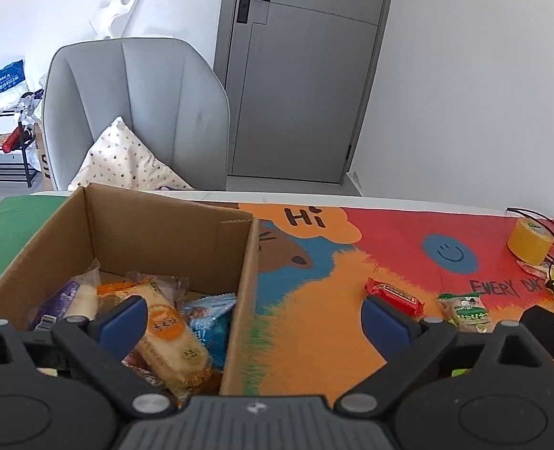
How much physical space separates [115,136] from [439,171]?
113.5 centimetres

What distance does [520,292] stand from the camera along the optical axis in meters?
0.403

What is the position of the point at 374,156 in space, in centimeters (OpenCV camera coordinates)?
(51.2, -35.6, 178.9)

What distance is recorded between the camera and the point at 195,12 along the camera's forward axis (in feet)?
4.671

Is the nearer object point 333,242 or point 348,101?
point 333,242

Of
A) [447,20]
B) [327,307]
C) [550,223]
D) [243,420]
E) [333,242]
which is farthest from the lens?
[447,20]

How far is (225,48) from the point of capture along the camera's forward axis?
5.099 ft

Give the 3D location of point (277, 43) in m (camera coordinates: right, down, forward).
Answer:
(0.013, -0.894, 1.585)

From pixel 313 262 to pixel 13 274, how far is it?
0.971ft

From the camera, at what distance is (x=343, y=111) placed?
6.113ft

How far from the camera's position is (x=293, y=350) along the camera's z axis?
0.289m

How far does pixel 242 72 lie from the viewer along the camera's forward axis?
164.5 centimetres

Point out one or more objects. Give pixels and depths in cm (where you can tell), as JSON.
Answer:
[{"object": "long orange-labelled biscuit pack", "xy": [169, 339], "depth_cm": 21.3}, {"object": "blue packet", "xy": [212, 320], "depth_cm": 24.4}, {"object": "cardboard box", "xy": [241, 278]}]

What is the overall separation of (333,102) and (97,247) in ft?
5.722

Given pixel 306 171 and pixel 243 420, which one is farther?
pixel 306 171

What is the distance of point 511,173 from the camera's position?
90.4 cm

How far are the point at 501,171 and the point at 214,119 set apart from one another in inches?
34.33

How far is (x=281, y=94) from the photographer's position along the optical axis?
175.3 cm
